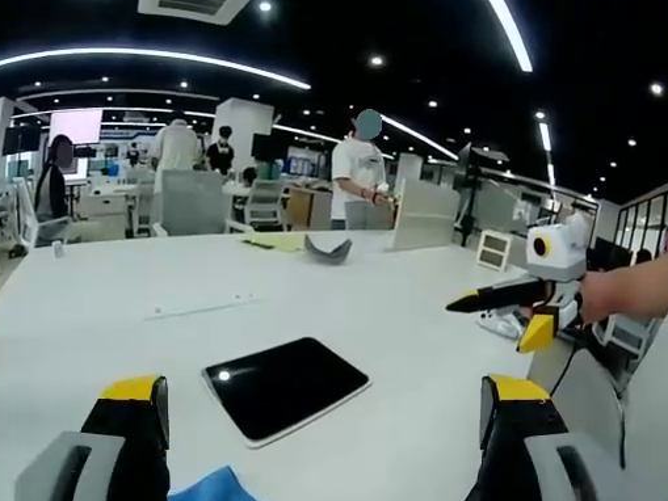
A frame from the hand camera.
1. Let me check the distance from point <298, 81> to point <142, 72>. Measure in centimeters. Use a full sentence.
Taking depth into account, point <298, 81> and point <142, 72> are 323.3 centimeters apart.
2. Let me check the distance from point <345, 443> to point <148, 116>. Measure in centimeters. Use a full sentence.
Taking depth into account, point <345, 443> and point <148, 116> are 789.7 centimeters apart.
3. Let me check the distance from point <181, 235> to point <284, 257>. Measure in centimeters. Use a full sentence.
Taking depth into account, point <181, 235> and point <284, 257> are 94.1 centimeters apart.
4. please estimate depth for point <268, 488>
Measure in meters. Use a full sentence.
In camera coordinates, point <268, 488> has a depth of 0.208 meters.
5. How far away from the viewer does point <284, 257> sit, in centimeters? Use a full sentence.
In this image, the depth of point <284, 257> is roughly 97.1 centimeters.
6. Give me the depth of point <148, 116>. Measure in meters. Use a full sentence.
The distance between the lens and point <148, 116> is 5.366 meters.
